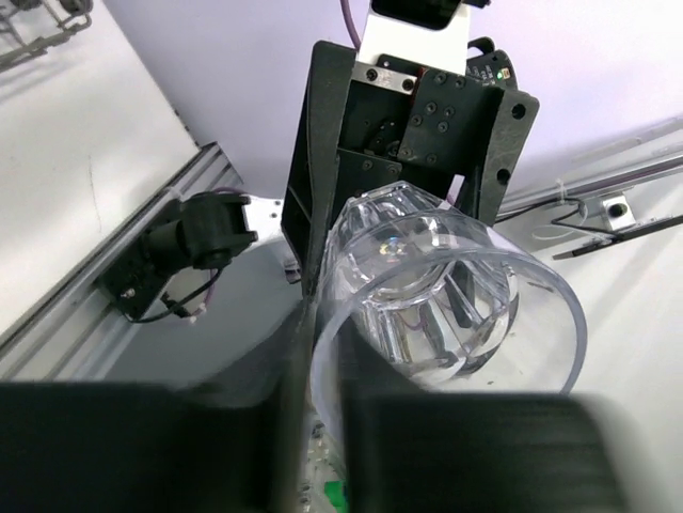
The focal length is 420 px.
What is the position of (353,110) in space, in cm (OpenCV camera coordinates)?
(0.8, -8.0, 22.6)

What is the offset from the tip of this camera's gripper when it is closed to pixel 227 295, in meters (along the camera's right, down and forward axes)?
(-0.177, 0.041, 0.533)

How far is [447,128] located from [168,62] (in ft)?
2.083

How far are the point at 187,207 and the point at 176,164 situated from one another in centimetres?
21.4

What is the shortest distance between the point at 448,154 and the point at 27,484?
224 millimetres

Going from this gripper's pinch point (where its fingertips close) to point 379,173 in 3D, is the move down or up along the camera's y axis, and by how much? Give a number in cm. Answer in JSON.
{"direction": "up", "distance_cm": 6.5}

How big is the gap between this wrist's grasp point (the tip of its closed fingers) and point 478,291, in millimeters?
57

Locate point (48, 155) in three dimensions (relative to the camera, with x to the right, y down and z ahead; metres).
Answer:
(-0.324, -0.115, 0.460)

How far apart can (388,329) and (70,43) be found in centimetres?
60.3

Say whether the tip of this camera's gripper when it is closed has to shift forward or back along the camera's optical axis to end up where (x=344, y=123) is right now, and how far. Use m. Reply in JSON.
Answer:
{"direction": "forward", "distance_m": 0.080}

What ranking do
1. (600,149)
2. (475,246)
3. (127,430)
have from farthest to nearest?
(600,149), (475,246), (127,430)

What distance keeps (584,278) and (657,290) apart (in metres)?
0.112

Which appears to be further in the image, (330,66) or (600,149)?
(600,149)

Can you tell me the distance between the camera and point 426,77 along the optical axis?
0.210 meters

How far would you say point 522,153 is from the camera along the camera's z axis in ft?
2.165

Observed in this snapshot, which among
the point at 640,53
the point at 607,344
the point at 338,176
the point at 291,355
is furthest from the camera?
the point at 607,344

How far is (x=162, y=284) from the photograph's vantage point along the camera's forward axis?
1.788ft

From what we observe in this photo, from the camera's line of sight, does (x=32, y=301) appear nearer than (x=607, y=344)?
Yes

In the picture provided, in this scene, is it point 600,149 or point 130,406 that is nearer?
point 130,406

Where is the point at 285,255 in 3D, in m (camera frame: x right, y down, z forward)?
(-0.116, -0.007, 0.890)

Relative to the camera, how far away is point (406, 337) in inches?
6.14

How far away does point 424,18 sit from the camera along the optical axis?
0.689ft

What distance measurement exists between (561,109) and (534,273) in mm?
607

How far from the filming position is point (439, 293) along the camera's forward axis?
0.157m

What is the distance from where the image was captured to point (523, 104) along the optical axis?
0.680ft

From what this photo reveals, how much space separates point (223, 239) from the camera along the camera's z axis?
478 mm

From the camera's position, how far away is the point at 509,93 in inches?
8.12
